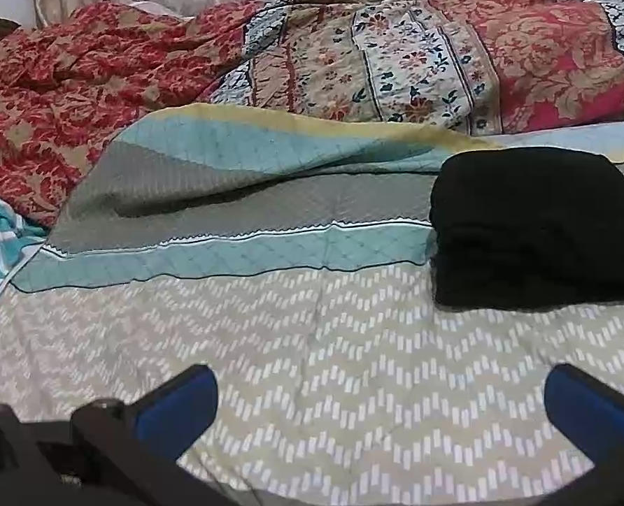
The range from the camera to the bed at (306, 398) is 37.3 cm.
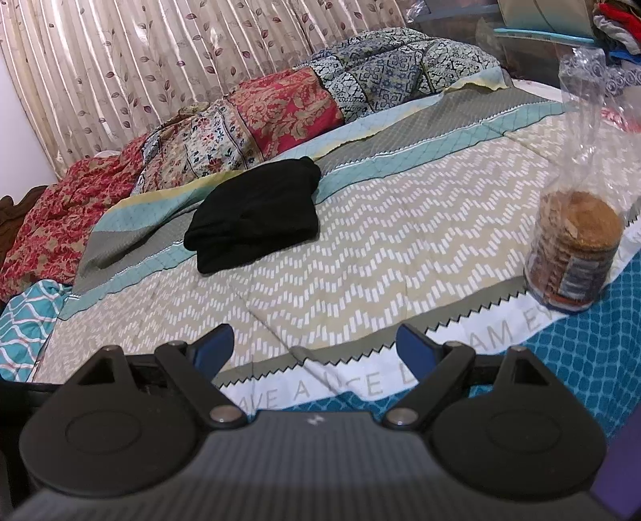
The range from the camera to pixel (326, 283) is 31.6 cm.
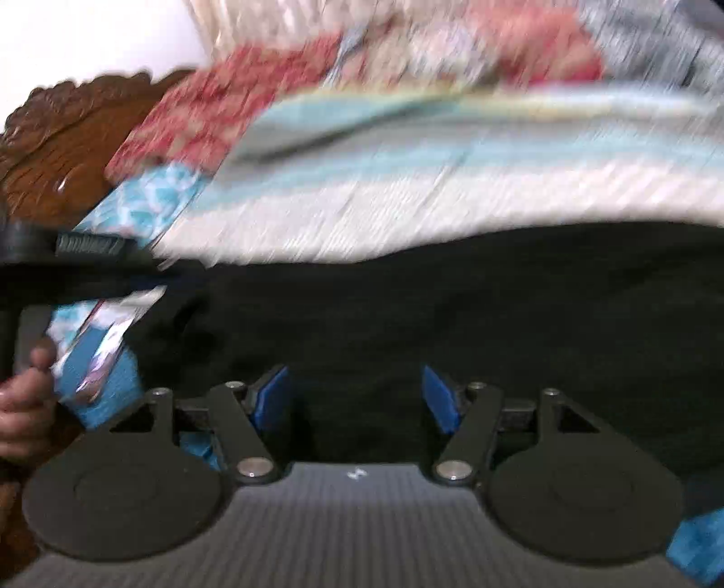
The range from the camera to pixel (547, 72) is 45.6 cm.
